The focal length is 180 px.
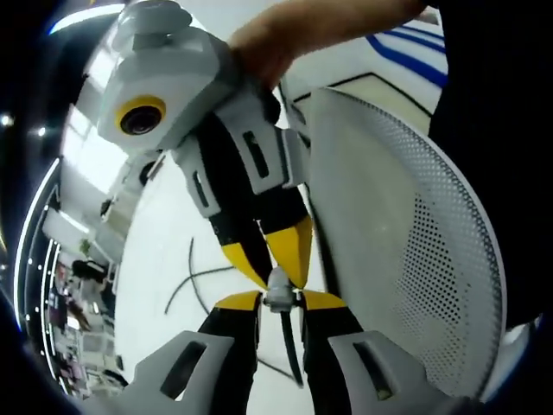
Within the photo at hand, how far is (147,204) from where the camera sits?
2.969 ft

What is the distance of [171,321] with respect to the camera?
1.294 ft

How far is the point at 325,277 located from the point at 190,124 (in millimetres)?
296

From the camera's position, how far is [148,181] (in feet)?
3.800

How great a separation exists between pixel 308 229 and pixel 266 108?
6.9 cm

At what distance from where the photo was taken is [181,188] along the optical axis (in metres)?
0.723

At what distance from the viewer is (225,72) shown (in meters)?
0.066

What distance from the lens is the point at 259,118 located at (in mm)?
83

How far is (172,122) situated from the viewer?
0.082m

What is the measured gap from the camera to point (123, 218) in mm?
2104

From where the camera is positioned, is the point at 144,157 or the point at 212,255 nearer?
the point at 212,255

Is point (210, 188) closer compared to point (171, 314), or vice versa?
point (210, 188)

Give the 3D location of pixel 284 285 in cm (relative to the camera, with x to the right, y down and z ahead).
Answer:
(0.3, 4.9, 11.0)

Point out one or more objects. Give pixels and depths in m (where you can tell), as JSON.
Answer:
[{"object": "black cable", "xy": [290, 347]}, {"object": "small pale cable gland", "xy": [278, 289]}, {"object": "white tabletop", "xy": [163, 251], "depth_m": 0.568}]

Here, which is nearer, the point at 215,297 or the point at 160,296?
the point at 215,297

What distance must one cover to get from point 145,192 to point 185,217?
2.579 feet

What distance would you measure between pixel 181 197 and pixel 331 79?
250.6 centimetres

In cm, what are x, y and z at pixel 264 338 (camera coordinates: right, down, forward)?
(-2.7, 24.1, 27.8)
